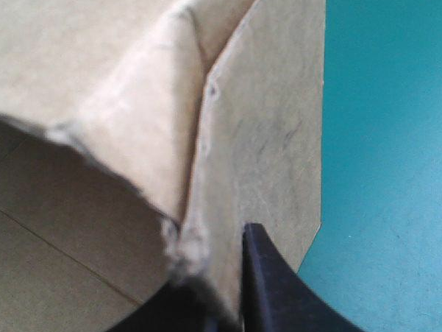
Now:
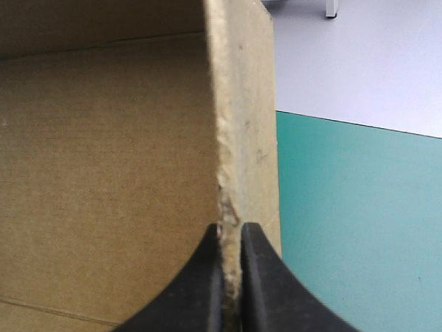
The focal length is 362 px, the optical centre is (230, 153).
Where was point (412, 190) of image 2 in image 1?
out of view
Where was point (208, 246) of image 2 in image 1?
on the gripper
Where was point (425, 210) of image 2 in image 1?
out of view
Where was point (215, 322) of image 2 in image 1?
on the gripper
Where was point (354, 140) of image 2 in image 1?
out of view
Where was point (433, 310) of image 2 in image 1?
out of view
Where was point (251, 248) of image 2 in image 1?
on the gripper
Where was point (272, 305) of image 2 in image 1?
on the gripper
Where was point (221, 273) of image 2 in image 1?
on the gripper
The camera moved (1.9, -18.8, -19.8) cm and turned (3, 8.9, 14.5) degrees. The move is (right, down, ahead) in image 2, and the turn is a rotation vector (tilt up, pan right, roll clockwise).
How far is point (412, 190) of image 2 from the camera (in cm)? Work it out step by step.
Match in image 1: out of view, so can't triangulate
Depth by eye ≈ 49.6 cm
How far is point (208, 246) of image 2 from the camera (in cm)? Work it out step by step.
Match in image 1: it moves with the camera, so can't triangulate
Depth by eye ≈ 10.0 cm
